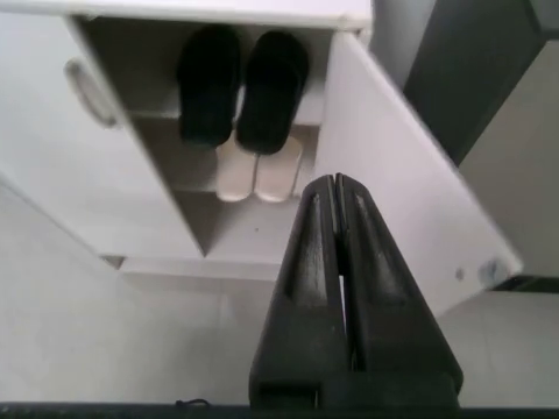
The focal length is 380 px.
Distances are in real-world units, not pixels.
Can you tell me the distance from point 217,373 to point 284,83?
0.874 meters

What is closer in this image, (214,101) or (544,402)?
(214,101)

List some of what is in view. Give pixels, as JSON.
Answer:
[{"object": "open door", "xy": [404, 175]}, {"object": "slippers", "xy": [269, 93]}]

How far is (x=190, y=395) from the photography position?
1085 mm

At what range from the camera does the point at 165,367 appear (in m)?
1.127

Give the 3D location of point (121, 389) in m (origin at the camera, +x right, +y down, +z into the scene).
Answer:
(-0.443, 0.509, 1.105)

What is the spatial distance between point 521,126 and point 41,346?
1337 mm

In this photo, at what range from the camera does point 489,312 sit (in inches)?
44.77

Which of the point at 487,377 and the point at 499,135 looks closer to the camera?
the point at 499,135

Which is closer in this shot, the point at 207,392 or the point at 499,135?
the point at 499,135

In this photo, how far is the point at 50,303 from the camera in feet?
4.080

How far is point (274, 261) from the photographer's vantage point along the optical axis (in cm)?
103.7

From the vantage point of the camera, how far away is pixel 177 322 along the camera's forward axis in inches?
46.54

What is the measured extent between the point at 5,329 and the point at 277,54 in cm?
120.0

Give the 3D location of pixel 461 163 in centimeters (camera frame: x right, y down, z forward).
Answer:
(24.9, -6.3, 50.1)

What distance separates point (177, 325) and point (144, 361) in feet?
0.427

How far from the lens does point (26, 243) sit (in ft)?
4.416

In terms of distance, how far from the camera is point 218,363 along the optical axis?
112.6 centimetres
